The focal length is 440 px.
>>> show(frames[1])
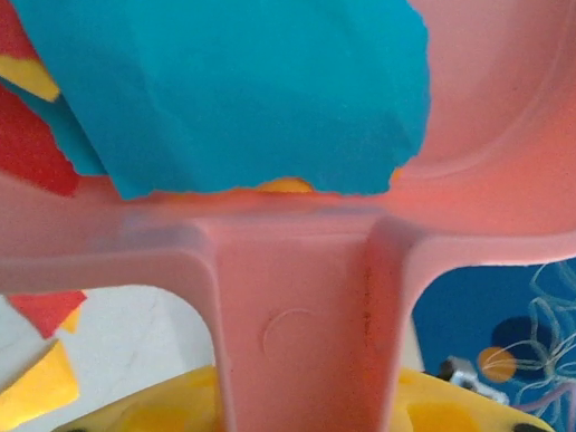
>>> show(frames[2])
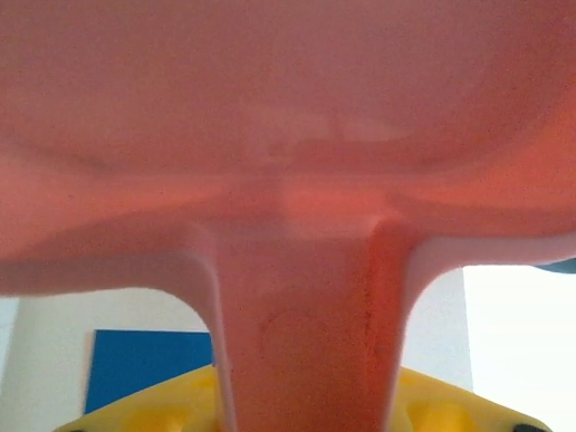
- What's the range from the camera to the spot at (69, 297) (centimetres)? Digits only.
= 84.1
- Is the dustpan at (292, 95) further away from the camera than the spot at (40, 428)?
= no
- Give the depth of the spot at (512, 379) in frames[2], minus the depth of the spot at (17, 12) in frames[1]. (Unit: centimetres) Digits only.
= 87.9
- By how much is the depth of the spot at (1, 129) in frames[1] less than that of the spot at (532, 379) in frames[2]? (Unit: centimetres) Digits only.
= 88.0
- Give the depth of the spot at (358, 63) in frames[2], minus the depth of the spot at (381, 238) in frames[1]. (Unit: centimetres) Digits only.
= 2.1
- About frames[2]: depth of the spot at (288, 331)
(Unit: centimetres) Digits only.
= 6.5
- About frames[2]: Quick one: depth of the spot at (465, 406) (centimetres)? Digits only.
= 6.9
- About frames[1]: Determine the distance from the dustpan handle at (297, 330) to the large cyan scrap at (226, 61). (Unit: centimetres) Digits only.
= 4.5
